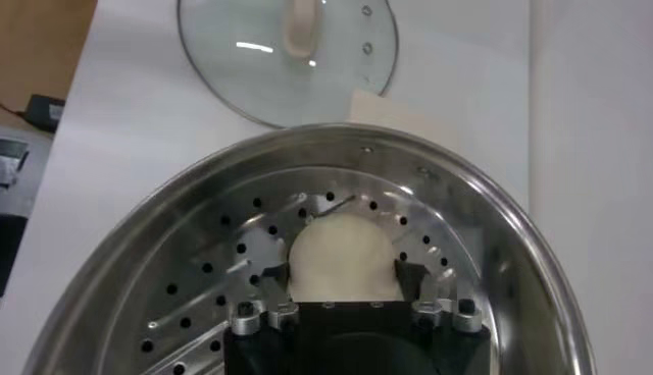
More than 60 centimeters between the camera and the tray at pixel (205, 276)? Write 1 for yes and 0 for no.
0
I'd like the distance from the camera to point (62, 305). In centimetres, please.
14.3 centimeters
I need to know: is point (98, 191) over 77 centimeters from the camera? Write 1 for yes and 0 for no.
0
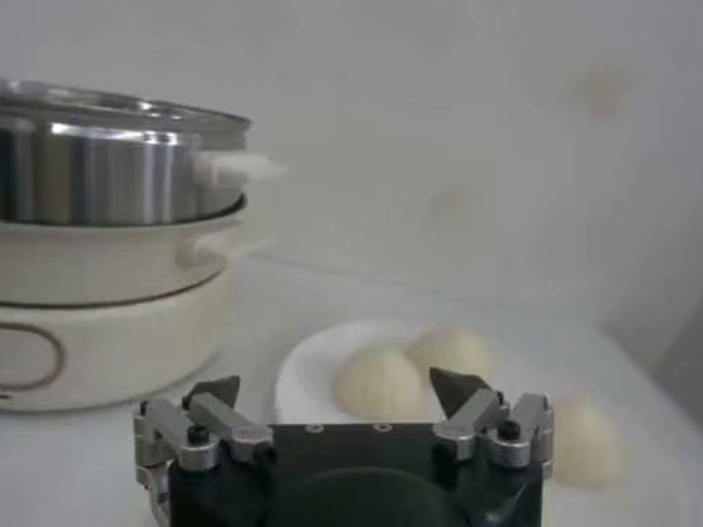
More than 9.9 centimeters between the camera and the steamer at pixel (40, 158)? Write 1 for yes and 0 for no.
1
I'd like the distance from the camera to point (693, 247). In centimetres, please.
66.0 centimeters
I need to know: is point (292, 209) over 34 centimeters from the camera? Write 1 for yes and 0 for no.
1
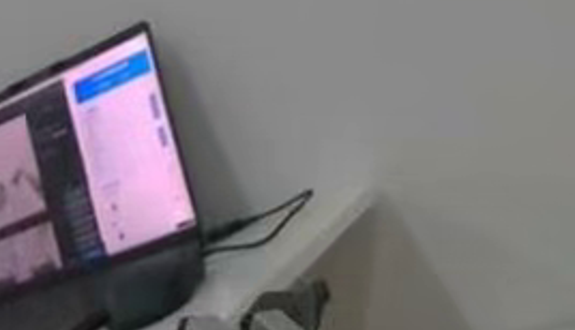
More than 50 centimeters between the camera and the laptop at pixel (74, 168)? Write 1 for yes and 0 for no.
1
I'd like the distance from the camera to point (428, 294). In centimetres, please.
75.3 centimeters
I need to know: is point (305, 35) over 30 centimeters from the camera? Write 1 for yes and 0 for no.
1
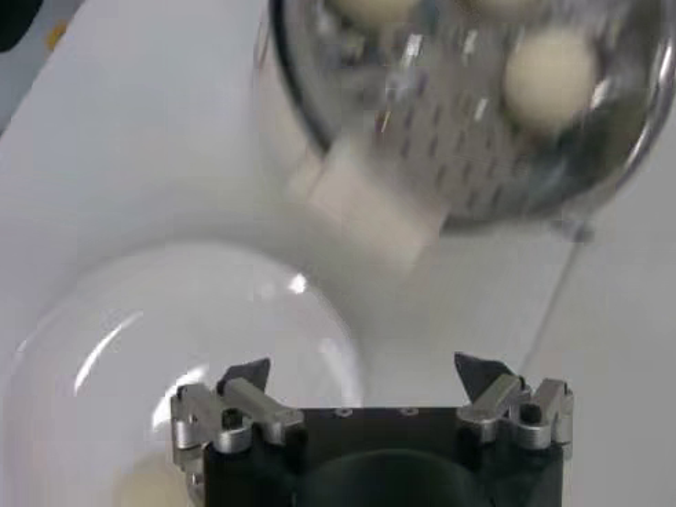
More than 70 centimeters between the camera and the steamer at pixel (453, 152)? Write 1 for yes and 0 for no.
0
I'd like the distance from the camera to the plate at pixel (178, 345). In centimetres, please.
41.9 centimeters
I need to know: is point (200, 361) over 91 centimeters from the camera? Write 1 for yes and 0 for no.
0
